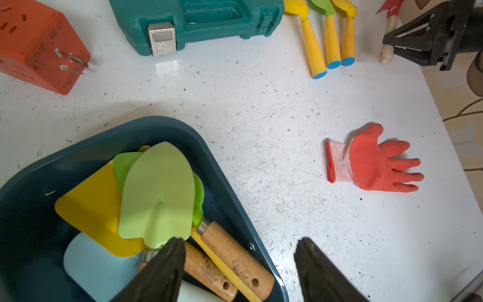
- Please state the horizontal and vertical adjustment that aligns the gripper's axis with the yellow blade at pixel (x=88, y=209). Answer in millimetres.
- left 139 mm / down 26 mm
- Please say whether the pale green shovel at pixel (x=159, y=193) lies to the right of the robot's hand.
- nope
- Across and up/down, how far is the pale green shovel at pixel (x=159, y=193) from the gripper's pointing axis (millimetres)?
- left 87 mm / down 32 mm
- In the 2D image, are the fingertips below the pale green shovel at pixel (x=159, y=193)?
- yep
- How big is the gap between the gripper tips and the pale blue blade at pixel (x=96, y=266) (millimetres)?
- about 166 mm
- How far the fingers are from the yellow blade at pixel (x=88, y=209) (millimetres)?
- about 151 mm
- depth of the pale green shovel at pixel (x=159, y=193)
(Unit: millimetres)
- about 181 mm
